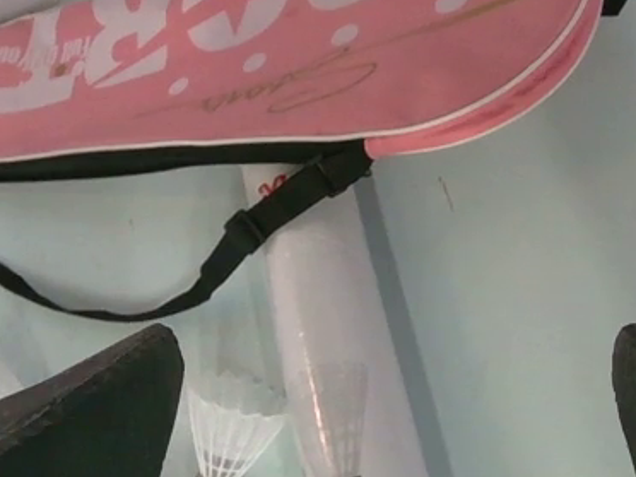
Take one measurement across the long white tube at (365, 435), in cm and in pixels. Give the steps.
True size ~ 5.7 cm
Edges: (305, 450), (413, 424)
Size in pixels = sqrt((413 - 305)**2 + (450 - 424)**2) = 111 px
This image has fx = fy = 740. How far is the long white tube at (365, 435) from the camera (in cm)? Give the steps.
Depth = focal length * true size / size in pixels = 740 * 5.7 / 111 = 38.0 cm
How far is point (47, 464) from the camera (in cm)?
9.4
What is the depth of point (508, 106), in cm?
38.0
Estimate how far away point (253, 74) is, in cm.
48.9
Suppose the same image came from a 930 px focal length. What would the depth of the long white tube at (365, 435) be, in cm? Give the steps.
Depth = focal length * true size / size in pixels = 930 * 5.7 / 111 = 47.8 cm
